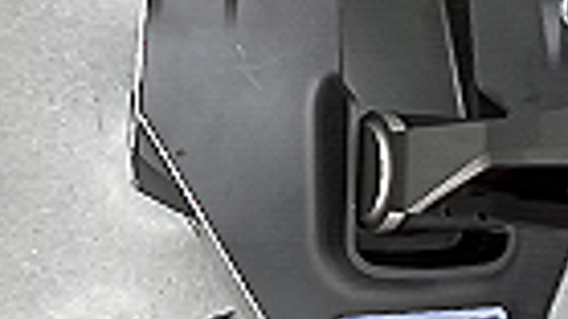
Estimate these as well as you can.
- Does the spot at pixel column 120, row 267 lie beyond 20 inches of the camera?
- Yes
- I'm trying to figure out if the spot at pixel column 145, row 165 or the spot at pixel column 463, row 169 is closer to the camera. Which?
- The spot at pixel column 463, row 169
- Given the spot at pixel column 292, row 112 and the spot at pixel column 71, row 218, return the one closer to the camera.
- The spot at pixel column 292, row 112
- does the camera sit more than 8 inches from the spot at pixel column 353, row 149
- Yes
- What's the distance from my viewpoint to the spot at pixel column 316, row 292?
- About 15.7 inches
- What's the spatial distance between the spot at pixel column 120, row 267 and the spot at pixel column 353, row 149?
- About 20.5 inches
